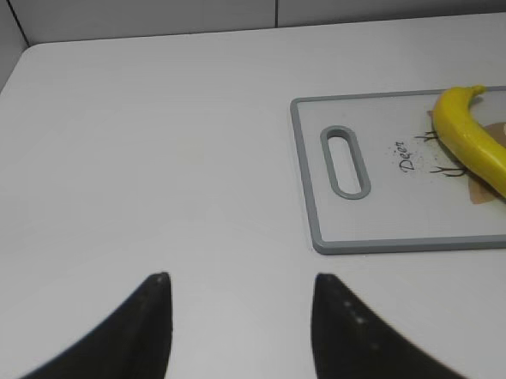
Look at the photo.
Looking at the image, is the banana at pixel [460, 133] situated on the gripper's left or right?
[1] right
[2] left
1
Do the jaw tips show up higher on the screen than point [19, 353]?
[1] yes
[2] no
1
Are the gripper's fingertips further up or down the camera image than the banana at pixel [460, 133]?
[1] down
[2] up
1
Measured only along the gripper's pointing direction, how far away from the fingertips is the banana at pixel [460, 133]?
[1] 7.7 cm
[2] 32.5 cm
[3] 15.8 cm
2
